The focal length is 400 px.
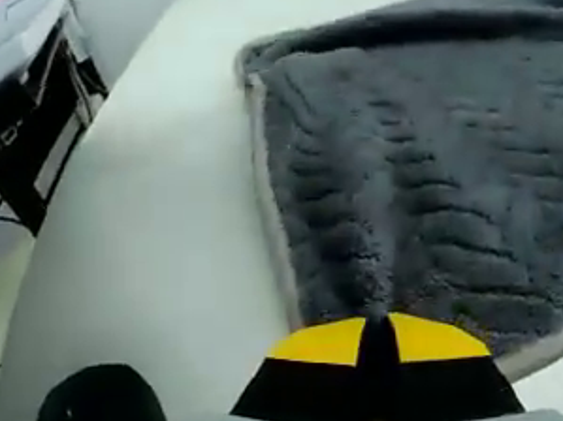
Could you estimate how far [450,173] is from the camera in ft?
0.495

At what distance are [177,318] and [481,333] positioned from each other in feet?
0.383

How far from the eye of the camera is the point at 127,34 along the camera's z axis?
2.274 meters

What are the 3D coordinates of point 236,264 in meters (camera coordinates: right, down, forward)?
(-0.020, 0.023, 0.172)

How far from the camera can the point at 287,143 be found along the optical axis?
20.7 centimetres

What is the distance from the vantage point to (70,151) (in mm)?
2158

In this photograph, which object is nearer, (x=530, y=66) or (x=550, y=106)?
(x=550, y=106)

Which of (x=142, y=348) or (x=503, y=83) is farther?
(x=503, y=83)

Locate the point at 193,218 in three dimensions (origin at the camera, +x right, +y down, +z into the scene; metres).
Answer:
(-0.046, 0.005, 0.205)

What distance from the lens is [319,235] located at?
155 millimetres

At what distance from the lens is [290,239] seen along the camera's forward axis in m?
0.160

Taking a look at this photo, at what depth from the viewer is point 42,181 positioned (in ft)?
5.930

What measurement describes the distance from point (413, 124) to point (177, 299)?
0.449 ft

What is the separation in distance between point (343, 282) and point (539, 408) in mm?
77

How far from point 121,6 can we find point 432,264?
2.621 meters

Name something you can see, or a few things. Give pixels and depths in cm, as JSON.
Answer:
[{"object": "grey textured towel", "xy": [554, 126], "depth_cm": 14.5}, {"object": "white table", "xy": [159, 258], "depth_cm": 19.3}]

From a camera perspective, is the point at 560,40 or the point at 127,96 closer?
the point at 560,40

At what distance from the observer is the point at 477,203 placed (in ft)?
0.444
